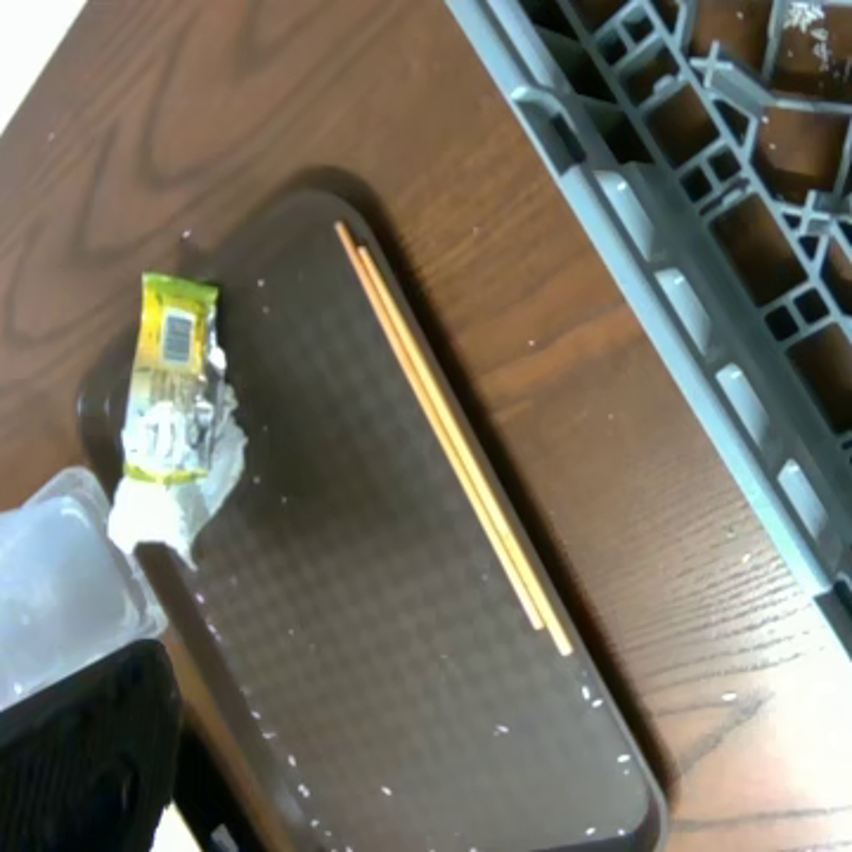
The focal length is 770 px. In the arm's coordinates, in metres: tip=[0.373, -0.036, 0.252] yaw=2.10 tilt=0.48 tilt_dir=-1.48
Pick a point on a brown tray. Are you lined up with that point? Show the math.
Brown tray: pixel (436, 737)
Where the gripper would land: (806, 386)
Error right in the image ≈ -0.199 m
Error up in the image ≈ -0.236 m
Image right, in the arm's axes = (cos(yaw), sin(yaw)) = (cos(2.10), sin(2.10)) = (-0.505, 0.863)
Image up, in the arm's axes = (-sin(yaw), cos(yaw)) = (-0.863, -0.505)
Move = error right × image right + error up × image up = -0.199 × (-0.505, 0.863) + (-0.236) × (-0.863, -0.505) = (0.304, -0.053) m
New position = tip + move = (0.373, -0.036) + (0.304, -0.053) = (0.677, -0.089) m
Length of the move = √(0.304² + (-0.053)²) = 0.309 m
Lined up (within 0.02 m)? 0.309 ≥ 0.02, so no
